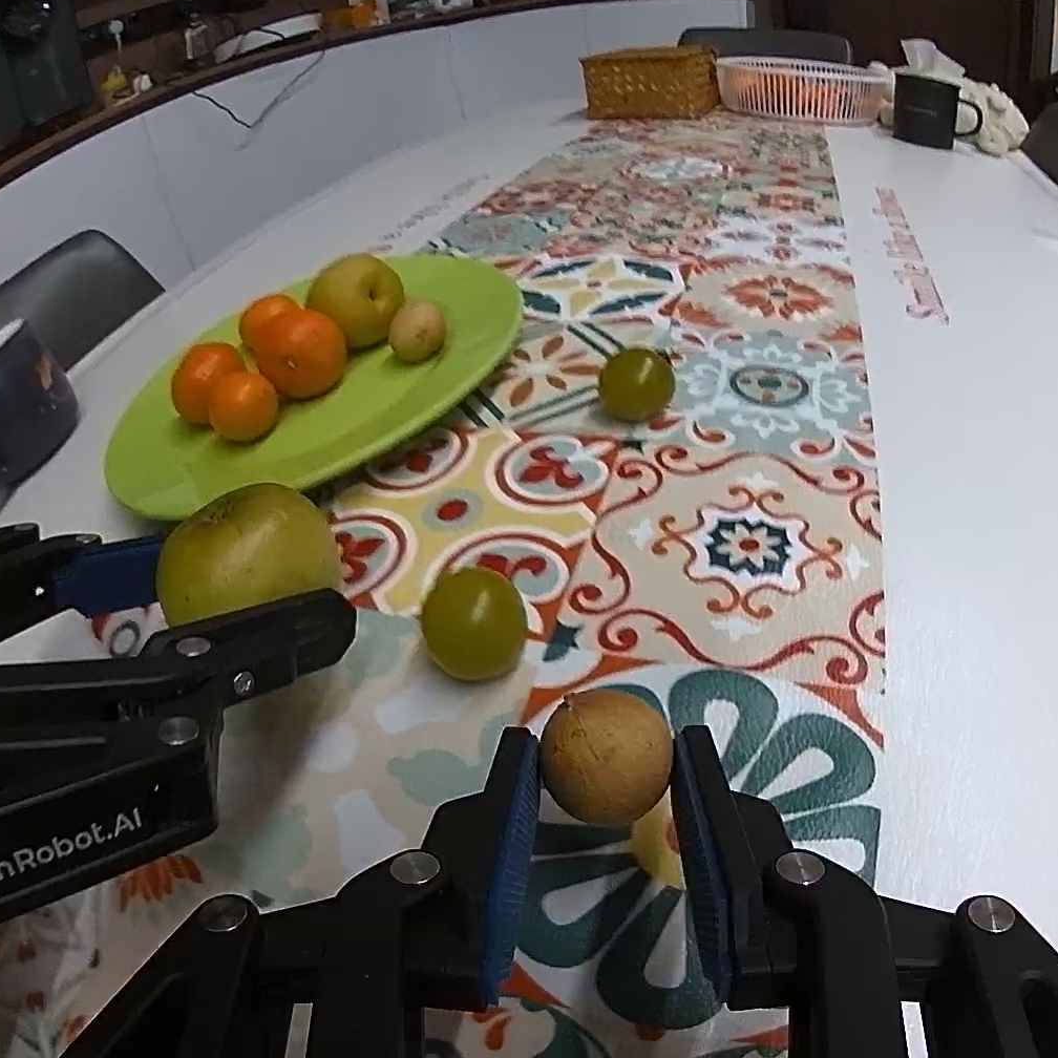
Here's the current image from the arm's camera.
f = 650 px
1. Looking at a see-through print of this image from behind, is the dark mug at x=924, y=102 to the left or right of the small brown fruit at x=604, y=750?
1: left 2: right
1: left
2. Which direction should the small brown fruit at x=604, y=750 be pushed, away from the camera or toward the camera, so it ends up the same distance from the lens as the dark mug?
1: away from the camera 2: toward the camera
1: away from the camera
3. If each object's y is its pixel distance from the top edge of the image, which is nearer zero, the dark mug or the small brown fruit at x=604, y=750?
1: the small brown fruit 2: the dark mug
2: the dark mug
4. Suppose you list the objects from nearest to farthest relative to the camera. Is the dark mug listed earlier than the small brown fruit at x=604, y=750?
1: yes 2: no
2: no
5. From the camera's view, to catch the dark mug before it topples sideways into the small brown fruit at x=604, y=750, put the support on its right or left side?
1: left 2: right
1: left
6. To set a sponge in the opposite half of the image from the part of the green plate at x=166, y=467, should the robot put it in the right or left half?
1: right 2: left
1: right
